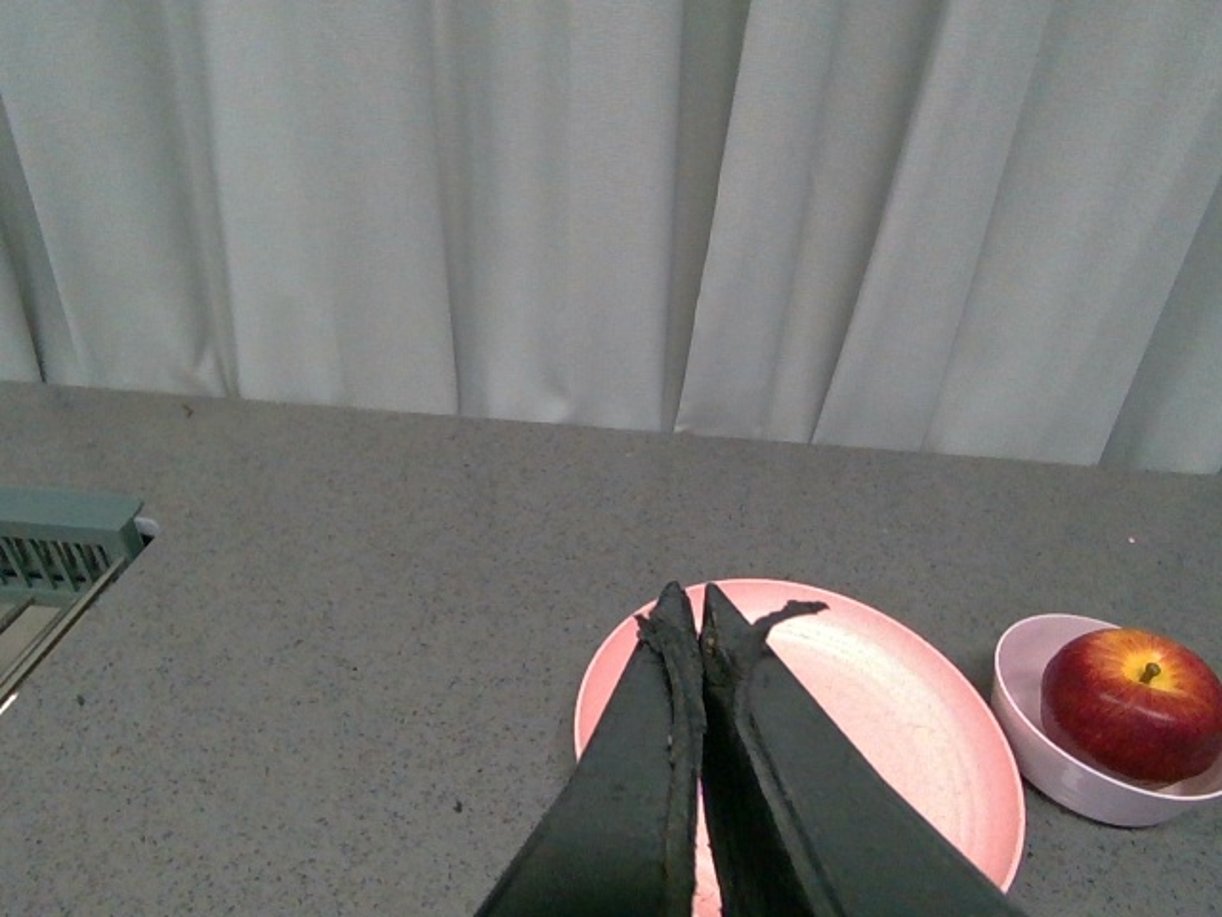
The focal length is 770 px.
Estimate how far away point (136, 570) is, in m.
0.513
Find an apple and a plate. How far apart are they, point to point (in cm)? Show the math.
Apple: at (1131, 702), depth ≈ 37.3 cm
Plate: at (919, 721), depth ≈ 42.5 cm
Gap in the image plane ≈ 8.8 cm
Depth gap = 42.5 - 37.3 = 5.2 cm
Distance = √(gap in the image plane² + depth gap²) = √(8.8² + 5.2²) = 10.2 cm
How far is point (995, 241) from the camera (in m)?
0.598
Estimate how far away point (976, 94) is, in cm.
52.7
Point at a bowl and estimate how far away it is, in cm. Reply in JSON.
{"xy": [1100, 797], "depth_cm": 37.4}
